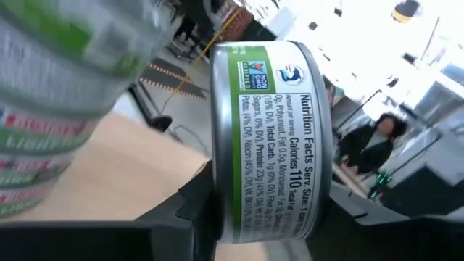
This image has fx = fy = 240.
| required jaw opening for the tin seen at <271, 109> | 36 millimetres |
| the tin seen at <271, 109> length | 70 millimetres |
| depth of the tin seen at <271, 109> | 71 millimetres |
